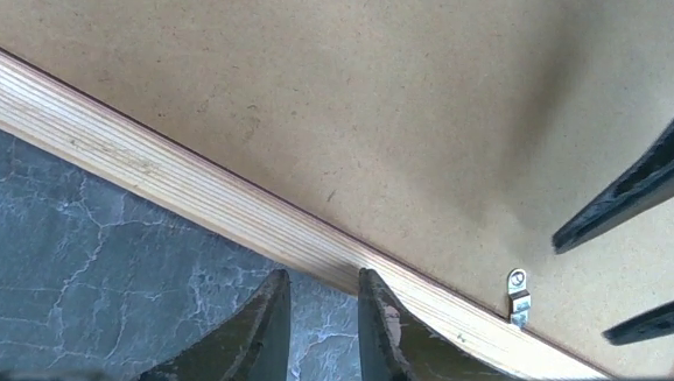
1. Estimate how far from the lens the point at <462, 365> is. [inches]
3.1 inches
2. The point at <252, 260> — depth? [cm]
16.0 centimetres
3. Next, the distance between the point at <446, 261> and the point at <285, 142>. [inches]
2.7 inches
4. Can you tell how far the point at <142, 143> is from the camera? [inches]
5.0 inches
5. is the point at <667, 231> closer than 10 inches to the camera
Yep
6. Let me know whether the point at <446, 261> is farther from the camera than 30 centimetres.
Nope
